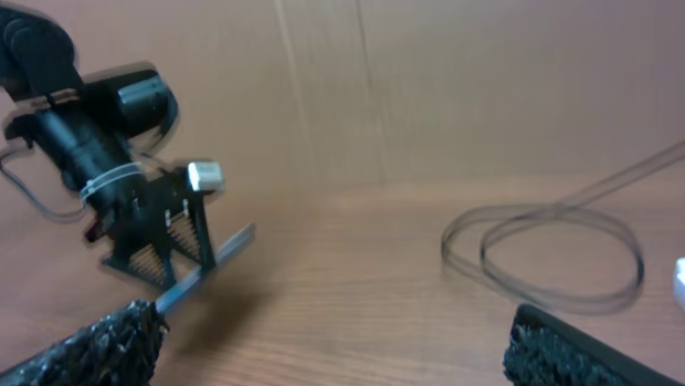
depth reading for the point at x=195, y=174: 0.371 m
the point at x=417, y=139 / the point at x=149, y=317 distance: 0.561 m
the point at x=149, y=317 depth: 0.089 m
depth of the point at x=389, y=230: 0.514 m
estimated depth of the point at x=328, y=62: 0.603 m
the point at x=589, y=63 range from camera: 0.487 m
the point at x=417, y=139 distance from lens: 0.608 m
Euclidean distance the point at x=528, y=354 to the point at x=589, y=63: 0.539 m
